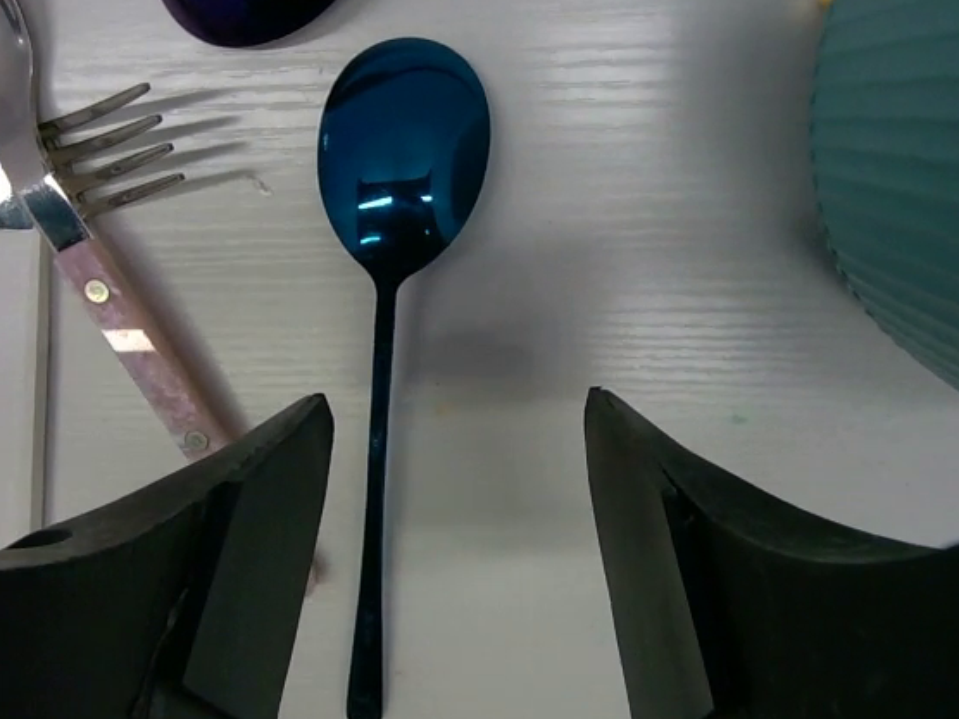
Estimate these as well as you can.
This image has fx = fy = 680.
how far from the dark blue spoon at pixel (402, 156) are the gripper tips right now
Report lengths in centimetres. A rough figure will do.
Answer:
6 cm.
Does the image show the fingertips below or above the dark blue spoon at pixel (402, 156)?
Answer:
Below.
